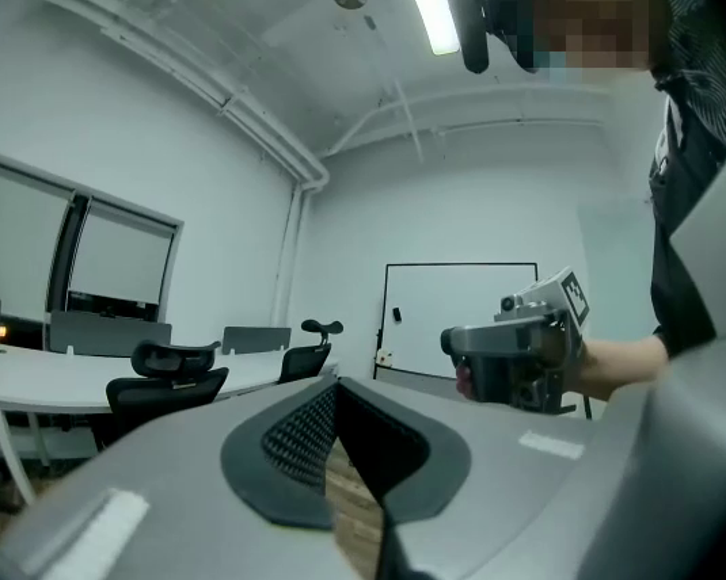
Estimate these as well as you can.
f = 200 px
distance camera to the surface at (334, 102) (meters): 1.86
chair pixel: (167, 384)
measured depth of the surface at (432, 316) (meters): 1.62
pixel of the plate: not in frame
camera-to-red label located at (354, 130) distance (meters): no red label in this image
